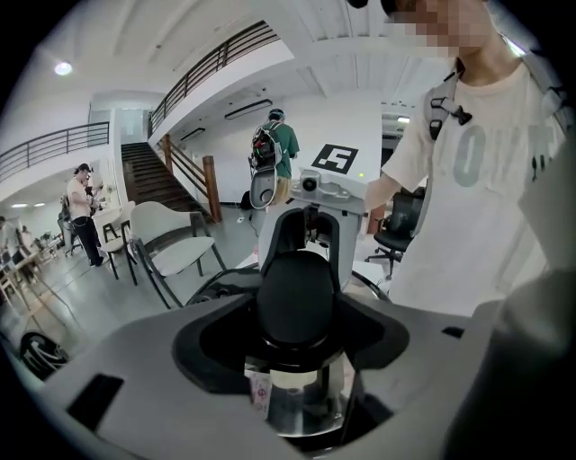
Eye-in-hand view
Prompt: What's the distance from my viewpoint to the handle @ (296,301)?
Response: Approximately 8.4 cm.

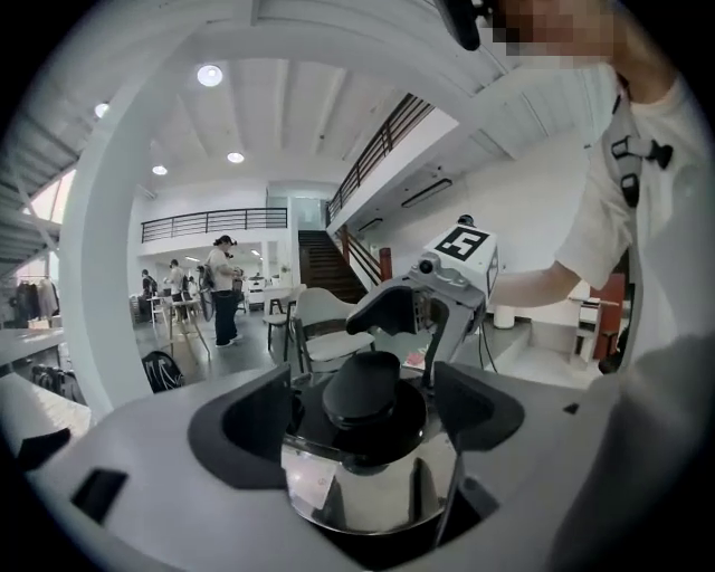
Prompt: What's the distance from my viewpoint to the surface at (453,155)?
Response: Approximately 200.1 cm.

